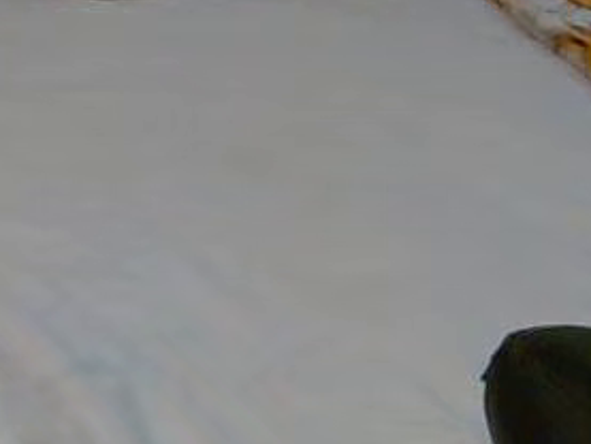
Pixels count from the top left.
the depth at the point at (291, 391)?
37.3 cm
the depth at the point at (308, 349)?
40.2 cm
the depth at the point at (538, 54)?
82.9 cm
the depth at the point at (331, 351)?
40.1 cm
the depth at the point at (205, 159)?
60.6 cm
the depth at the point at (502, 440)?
10.6 cm
